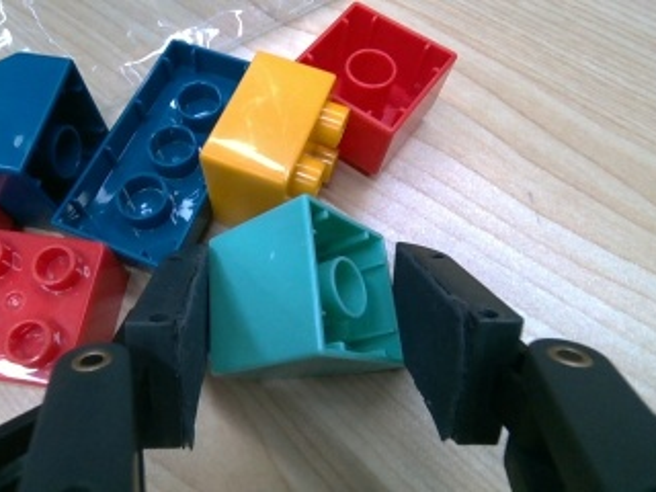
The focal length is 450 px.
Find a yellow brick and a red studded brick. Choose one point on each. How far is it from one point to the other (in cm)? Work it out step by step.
Yellow brick: pixel (267, 134), depth ≈ 9.3 cm
Red studded brick: pixel (21, 302), depth ≈ 9.3 cm
Difference in the image plane ≈ 6.2 cm
Depth difference = 9.3 − 9.3 = 0.0 cm
Total distance = √(difference in the image plane² + depth difference²) = √(6.2² + 0.0²) = 6.2 cm
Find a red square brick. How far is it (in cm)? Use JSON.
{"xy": [378, 76], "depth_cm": 11.6}
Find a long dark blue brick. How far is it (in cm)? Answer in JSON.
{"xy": [160, 154], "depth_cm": 11.7}
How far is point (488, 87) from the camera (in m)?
0.14
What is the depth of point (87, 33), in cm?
14.6
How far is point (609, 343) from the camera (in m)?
0.11
